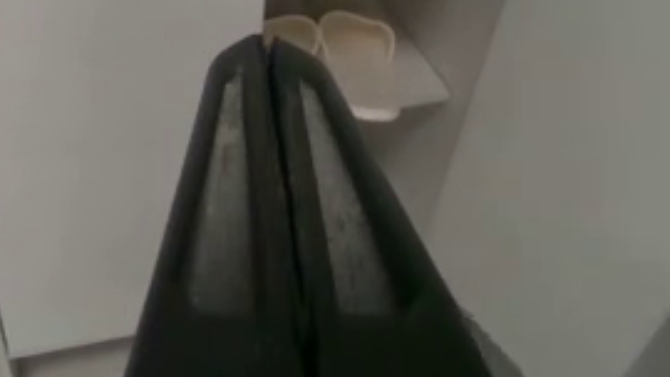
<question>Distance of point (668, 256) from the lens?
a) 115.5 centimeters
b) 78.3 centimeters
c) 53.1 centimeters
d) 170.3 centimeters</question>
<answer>b)</answer>
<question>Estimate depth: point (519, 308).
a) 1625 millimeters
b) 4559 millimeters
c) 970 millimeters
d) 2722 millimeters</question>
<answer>c)</answer>
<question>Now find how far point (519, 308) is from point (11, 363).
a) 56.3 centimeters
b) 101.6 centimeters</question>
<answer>a)</answer>
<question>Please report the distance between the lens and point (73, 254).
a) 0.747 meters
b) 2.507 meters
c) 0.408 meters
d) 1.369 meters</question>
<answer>a)</answer>
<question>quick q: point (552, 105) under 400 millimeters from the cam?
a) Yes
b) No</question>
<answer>b)</answer>
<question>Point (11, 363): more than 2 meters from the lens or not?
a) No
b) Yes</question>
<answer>a)</answer>
